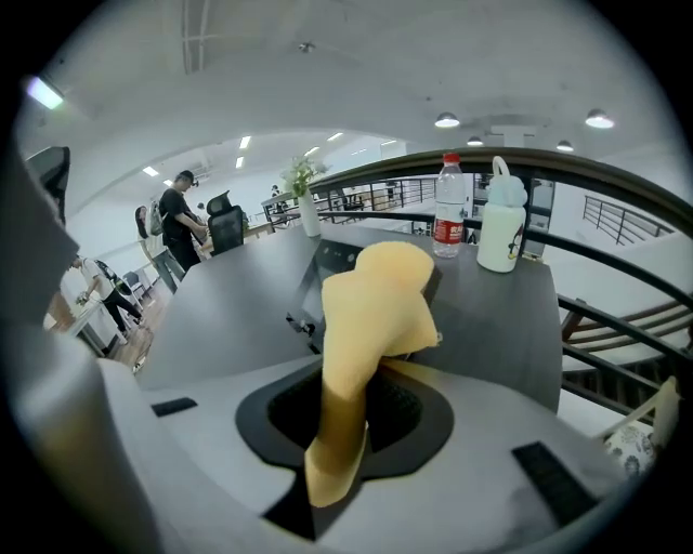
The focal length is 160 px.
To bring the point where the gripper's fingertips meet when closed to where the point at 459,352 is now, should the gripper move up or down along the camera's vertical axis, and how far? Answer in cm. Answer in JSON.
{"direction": "down", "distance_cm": 3.5}

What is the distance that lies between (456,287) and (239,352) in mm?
360

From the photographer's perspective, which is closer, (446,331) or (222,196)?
(446,331)

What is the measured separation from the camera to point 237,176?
4445mm

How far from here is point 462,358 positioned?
14.3cm

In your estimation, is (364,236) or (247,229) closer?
(364,236)

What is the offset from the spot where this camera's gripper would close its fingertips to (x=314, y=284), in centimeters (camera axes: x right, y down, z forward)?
(-3.3, -4.0, 8.7)

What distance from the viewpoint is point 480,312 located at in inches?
7.51

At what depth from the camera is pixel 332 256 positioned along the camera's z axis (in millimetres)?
187

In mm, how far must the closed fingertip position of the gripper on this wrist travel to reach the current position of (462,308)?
199

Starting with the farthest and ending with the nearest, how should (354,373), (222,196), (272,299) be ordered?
(222,196) → (272,299) → (354,373)

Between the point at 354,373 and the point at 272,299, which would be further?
the point at 272,299

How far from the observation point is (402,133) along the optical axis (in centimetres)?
327.2

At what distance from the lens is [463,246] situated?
1.258 ft

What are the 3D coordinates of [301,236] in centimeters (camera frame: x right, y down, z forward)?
(-21.4, -17.1, 73.0)

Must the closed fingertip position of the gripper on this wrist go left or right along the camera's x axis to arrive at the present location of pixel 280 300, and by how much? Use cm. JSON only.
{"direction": "left", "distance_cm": 12.5}

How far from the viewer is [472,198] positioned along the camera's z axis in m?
5.630

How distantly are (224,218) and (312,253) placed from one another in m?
1.204

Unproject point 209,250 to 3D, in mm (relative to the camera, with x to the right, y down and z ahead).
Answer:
(-1368, -226, 1322)

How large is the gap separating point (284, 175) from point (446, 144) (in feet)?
21.703

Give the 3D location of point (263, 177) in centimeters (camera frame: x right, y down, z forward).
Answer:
(-288.8, -327.7, 477.2)

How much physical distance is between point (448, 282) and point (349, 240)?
359mm

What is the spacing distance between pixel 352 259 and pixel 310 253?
1.197ft

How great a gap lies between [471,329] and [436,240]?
23.1 cm

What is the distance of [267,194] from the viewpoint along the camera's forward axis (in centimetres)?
510.9

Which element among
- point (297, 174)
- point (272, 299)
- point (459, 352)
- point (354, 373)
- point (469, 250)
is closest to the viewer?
point (354, 373)

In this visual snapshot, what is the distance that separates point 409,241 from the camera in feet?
1.533
